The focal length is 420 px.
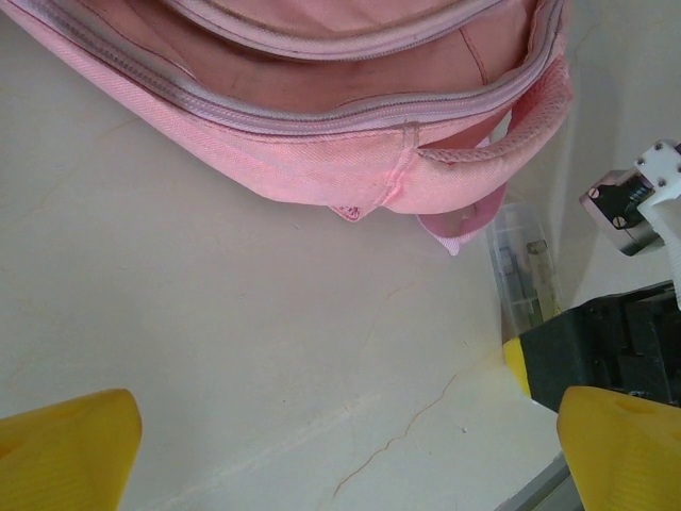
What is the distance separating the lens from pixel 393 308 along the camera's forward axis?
0.751 ft

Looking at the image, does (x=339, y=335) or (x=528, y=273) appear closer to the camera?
(x=339, y=335)

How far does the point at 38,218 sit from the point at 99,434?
0.360 ft

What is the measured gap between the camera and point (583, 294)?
31.8 centimetres

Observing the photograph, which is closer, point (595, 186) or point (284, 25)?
point (284, 25)

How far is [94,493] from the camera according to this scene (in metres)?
0.079

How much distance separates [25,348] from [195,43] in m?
0.123

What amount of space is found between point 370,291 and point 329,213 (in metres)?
0.047

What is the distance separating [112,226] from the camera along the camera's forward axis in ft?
0.545

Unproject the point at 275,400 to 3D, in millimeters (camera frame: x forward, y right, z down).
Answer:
(190, -30, 66)

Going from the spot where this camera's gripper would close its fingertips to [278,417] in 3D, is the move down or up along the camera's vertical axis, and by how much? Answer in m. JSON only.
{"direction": "down", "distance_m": 0.039}

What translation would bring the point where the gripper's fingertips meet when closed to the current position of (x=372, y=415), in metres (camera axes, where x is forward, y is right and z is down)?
(0.120, 0.015, 0.047)

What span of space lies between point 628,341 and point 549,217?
0.459 ft

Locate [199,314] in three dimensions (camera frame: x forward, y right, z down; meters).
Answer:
(0.178, -0.060, 0.025)

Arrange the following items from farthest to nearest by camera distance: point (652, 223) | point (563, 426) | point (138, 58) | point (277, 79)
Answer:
point (652, 223) → point (277, 79) → point (138, 58) → point (563, 426)

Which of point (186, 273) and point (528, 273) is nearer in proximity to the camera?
point (186, 273)

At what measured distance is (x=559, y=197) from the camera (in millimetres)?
320

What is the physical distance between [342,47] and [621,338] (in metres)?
0.177

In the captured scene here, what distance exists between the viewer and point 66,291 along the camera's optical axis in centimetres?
15.6

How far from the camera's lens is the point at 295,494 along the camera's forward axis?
0.618 feet

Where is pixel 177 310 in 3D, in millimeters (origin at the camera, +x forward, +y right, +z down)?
(174, -68, 23)

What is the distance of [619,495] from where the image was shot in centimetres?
7.5

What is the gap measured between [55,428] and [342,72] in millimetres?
147

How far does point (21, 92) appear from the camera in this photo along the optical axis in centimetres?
15.7

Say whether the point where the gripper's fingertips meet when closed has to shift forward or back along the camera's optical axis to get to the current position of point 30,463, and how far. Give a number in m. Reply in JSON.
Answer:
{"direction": "back", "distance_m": 0.029}

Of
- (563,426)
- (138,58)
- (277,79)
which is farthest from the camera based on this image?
(277,79)

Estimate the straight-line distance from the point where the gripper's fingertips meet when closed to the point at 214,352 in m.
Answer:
0.103
